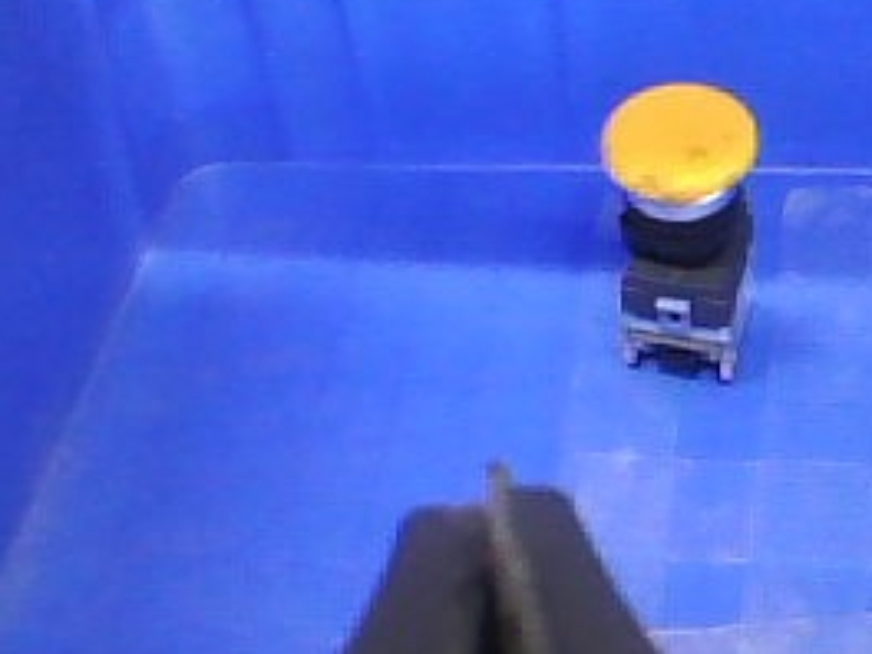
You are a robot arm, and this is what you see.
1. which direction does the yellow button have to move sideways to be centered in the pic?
Left.
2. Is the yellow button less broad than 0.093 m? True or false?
True.
